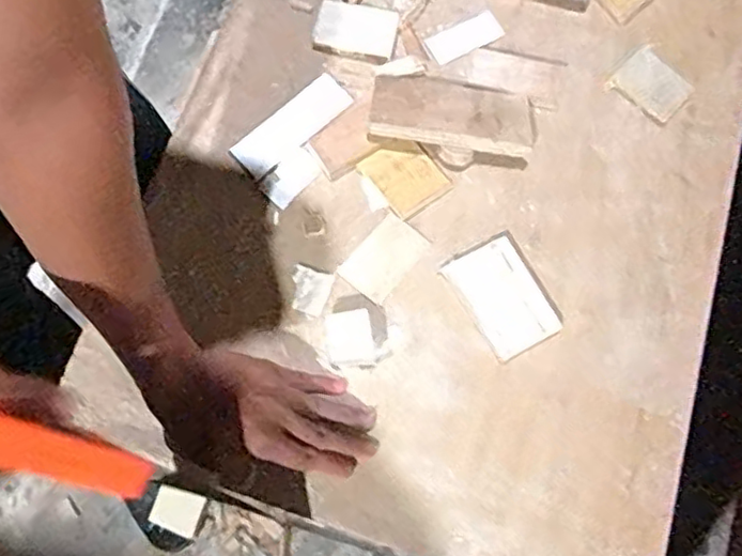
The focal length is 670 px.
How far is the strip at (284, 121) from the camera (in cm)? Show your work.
Edges: (242, 166), (341, 86)
Real size: about 12.3 cm
Size in pixels = sqrt((341 - 242)^2 + (166 - 86)^2) = 127 px
Depth = focal length * real size / size in pixels = 670 * 12.3 / 127 = 64.9 cm
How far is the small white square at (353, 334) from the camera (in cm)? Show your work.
Edges: (350, 310), (350, 367)
Real size: about 4.9 cm
Size in pixels = 367 - 310 = 57 px
Depth = focal length * real size / size in pixels = 670 * 4.9 / 57 = 57.6 cm
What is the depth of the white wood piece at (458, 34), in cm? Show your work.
Edges: (428, 53), (498, 21)
Real size: about 7.8 cm
Size in pixels = sqrt((498 - 428)^2 + (53 - 21)^2) = 77 px
Depth = focal length * real size / size in pixels = 670 * 7.8 / 77 = 67.9 cm
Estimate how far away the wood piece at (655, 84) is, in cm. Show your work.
Edges: (623, 61), (679, 109)
Real size: about 7.4 cm
Size in pixels = sqrt((679 - 623)^2 + (109 - 61)^2) = 74 px
Depth = focal length * real size / size in pixels = 670 * 7.4 / 74 = 67.0 cm
